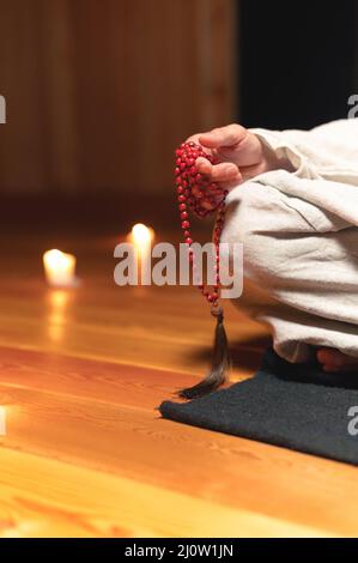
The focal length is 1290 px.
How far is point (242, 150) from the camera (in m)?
1.740
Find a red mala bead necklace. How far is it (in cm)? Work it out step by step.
Position in the image: (204, 206)
Edges: (192, 141), (216, 388)
Span in the image = √((216 − 192)² + (388 − 141)²) = 248 px
Physical span ≈ 32.6 cm
Distance = focal length × physical span ÷ span in the image = 1290 × 32.6 ÷ 248 = 169.6 cm
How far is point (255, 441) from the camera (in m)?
1.526
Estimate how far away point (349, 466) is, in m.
1.461
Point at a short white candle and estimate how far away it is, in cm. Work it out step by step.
Position in the image: (60, 268)
Edges: (49, 250), (70, 286)
Span in the image = √((70 − 49)² + (286 − 250)²) = 42 px
Physical span ≈ 7.7 cm
Distance = focal length × physical span ÷ span in the image = 1290 × 7.7 ÷ 42 = 236.5 cm
